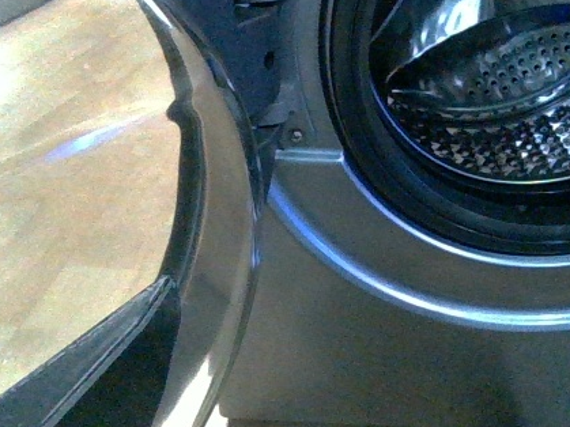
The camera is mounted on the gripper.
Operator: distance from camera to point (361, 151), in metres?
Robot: The depth is 0.433 metres.
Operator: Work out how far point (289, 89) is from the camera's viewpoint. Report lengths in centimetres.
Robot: It's 39.7 centimetres away.
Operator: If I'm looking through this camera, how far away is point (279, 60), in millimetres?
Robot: Somewhere near 374 millimetres.
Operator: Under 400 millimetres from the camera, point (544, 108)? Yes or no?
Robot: No
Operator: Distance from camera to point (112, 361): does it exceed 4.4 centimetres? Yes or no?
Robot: Yes
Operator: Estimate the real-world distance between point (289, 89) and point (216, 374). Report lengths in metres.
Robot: It's about 0.217 metres.
